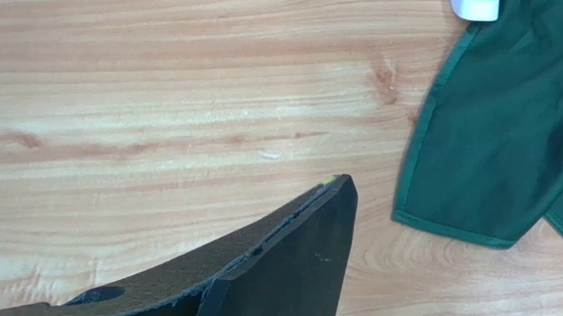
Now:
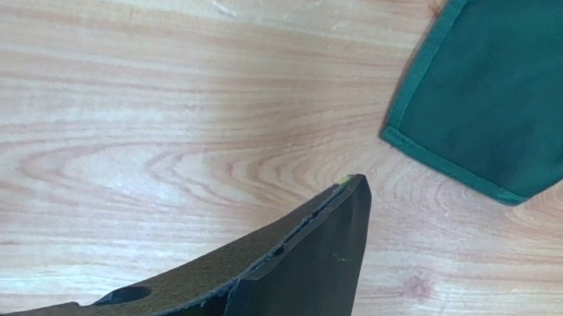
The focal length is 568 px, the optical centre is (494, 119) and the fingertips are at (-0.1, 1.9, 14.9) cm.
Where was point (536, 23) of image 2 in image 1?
[491, 109]
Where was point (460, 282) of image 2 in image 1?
out of view
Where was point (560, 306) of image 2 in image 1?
out of view
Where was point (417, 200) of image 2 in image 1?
[430, 261]
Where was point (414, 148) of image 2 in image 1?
[419, 222]
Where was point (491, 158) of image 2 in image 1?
[479, 216]
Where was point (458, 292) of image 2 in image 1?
out of view
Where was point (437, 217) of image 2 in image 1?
[449, 271]
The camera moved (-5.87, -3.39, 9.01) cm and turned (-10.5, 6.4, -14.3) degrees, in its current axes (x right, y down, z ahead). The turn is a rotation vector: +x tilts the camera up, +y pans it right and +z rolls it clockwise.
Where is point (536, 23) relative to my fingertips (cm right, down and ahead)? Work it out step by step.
Match in image 1: (491, 109)
Lens distortion: small
Without the rotation = (491, 109) rotated by (10.5, -6.4, 14.3) degrees = (443, -5)
Parallax in x = 443 - 536 = -93 px
Pixels from centre = 443 - 494 = -51 px
Depth = (focal length * move right - pixels from centre * move ahead) / parallax = (568 * (-5.87) - (-51) * 9.01) / (-93) = (-3334.16 - (-459.51)) / (-93) = -2874.65 / (-93) = 30.9 cm
Right of the camera = (x - centre x) * depth / focal length = (536 - 494) * 30.9 / 568 = 2.3 cm
Down from the camera = (y - centre y) * depth / focal length = (23 - 119) * 30.9 / 568 = -5.2 cm
Offset = (right, down, depth) - fingertips = (2.3, -5.2, 30.9) - (-0.1, 1.9, 14.9) = (2.4, -7.1, 16.0) cm
Between the fingers? no
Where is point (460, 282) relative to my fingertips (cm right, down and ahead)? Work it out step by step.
Match in image 1: out of view, so can't triangulate
Depth by eye ~ 29.7 cm
Right of the camera = (x - centre x) * depth / focal length = (460 - 494) * 29.7 / 568 = -1.8 cm
Down from the camera = (y - centre y) * depth / focal length = (282 - 119) * 29.7 / 568 = 8.5 cm
Offset = (right, down, depth) - fingertips = (-1.8, 8.5, 29.7) - (-0.1, 1.9, 14.9) = (-1.7, 6.6, 14.8) cm
Between the fingers? no
